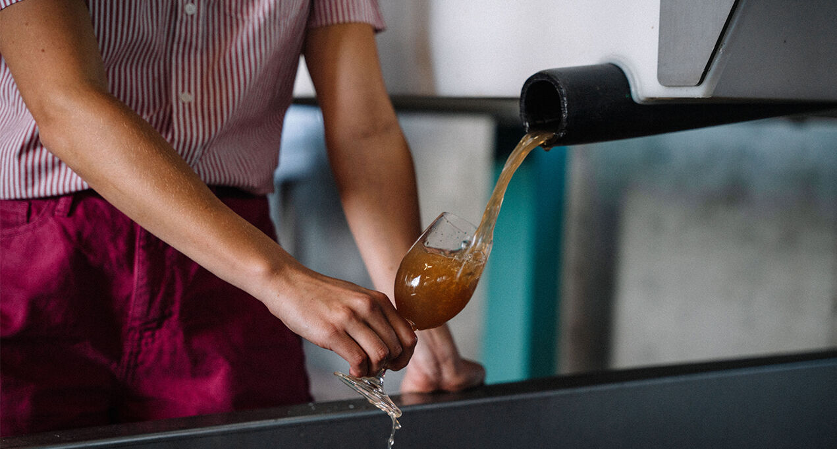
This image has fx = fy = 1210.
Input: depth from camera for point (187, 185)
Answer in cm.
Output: 103.3 cm
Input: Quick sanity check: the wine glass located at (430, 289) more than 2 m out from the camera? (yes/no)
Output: No
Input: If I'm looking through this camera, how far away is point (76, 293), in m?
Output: 1.226 m
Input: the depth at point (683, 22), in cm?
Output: 106.9 cm
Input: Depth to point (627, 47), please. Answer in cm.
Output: 112.8 cm
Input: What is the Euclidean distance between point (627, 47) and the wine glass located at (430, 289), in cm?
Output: 29.4 cm
